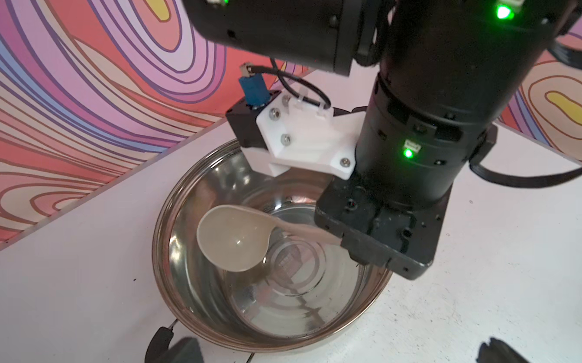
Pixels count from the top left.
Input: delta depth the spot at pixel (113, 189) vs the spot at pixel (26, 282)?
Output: About 8.9 cm
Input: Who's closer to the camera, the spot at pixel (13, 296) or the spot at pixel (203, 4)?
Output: The spot at pixel (203, 4)
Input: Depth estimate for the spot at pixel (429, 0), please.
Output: About 8.7 cm
